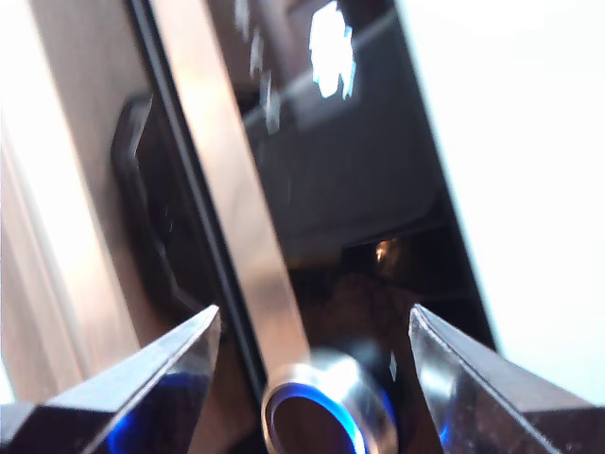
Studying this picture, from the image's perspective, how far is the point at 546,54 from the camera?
0.106 meters

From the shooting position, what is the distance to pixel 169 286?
220mm

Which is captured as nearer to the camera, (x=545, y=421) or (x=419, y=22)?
(x=545, y=421)

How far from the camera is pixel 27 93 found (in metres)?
0.201

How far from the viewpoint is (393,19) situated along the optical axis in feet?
0.430

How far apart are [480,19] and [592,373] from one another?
0.327 feet

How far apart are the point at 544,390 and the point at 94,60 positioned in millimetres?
228

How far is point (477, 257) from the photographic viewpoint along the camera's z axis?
0.423 ft

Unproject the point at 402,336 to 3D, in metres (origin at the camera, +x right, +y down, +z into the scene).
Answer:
(0.034, 0.040, 0.157)

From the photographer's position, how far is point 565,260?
115mm

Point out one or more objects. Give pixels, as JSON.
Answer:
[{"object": "glowing blue ring", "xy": [316, 425]}]

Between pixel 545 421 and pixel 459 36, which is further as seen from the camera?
pixel 459 36

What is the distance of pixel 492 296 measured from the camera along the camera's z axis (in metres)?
0.129

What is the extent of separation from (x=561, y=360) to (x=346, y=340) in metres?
0.075

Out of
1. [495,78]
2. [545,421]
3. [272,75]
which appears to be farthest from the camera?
[272,75]

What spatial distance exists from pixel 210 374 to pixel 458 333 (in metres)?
0.068

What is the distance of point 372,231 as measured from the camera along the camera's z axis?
6.06 inches

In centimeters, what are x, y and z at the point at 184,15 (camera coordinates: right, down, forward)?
(-5.1, -8.8, 18.0)
